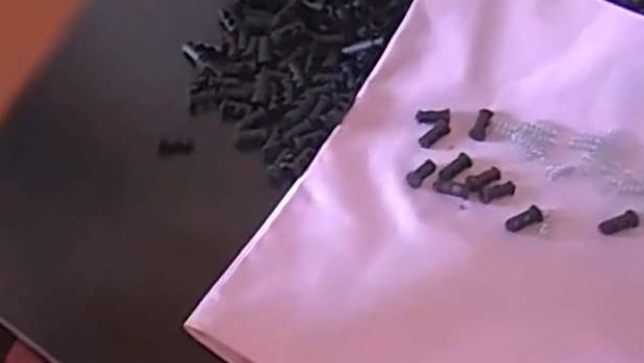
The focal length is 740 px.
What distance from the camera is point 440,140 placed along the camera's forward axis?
1.204 ft

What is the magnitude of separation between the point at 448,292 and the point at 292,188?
0.289 feet

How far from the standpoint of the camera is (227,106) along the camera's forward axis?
0.371m

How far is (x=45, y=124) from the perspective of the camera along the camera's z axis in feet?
1.703

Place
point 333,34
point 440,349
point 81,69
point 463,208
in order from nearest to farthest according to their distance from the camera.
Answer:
point 440,349
point 463,208
point 333,34
point 81,69

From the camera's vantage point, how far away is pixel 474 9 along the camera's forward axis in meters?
0.374

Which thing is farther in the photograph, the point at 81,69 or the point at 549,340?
the point at 81,69

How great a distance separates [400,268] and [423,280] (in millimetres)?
11

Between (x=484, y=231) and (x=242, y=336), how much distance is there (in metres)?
0.120

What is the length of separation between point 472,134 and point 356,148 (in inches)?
2.27

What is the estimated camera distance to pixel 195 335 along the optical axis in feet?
1.002

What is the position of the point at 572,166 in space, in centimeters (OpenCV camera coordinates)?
(11.9, -0.7, 35.7)

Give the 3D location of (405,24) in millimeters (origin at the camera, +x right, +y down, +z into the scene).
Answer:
(42, -79, 375)

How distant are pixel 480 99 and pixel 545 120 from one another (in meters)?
0.033

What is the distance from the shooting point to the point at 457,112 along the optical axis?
0.372 metres

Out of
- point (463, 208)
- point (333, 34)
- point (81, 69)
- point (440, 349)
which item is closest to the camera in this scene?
point (440, 349)

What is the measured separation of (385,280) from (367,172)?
0.196ft

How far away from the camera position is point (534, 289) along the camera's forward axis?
31.8cm

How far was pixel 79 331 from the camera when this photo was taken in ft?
1.817

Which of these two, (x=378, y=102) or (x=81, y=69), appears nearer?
(x=378, y=102)

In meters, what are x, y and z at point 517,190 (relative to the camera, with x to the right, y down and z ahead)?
(0.092, 0.004, 0.352)

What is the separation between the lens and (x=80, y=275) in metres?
0.553

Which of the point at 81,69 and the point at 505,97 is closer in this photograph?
the point at 505,97
